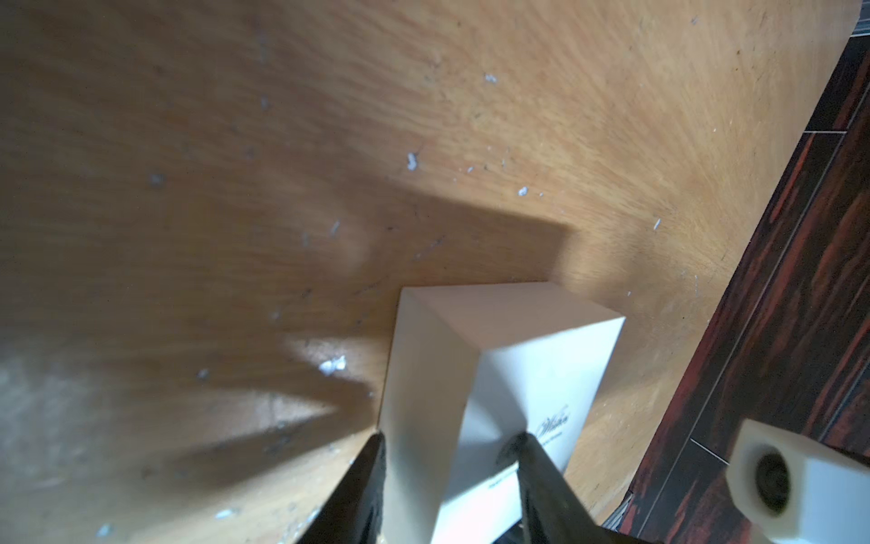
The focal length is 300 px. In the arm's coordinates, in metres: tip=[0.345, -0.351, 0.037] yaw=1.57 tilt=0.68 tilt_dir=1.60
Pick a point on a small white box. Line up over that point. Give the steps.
Small white box: at (500, 354)
Where the gripper would land: (440, 444)
Error right in the image ≈ 0.006 m
Error up in the image ≈ 0.040 m
Image right, in the arm's axes = (cos(yaw), sin(yaw)) = (cos(1.57), sin(1.57)) = (0.001, 1.000)
Image up, in the arm's axes = (-sin(yaw), cos(yaw)) = (-1.000, 0.001)
Move = error right × image right + error up × image up = 0.006 × (0.001, 1.000) + 0.040 × (-1.000, 0.001) = (-0.040, 0.006) m
Goal = tip + move = (0.345, -0.351) + (-0.040, 0.006) = (0.305, -0.345) m
Length of the move = √((-0.040)² + 0.006²) = 0.040 m
Already lined up (within 0.02 m)? 0.040 ≥ 0.02, so no
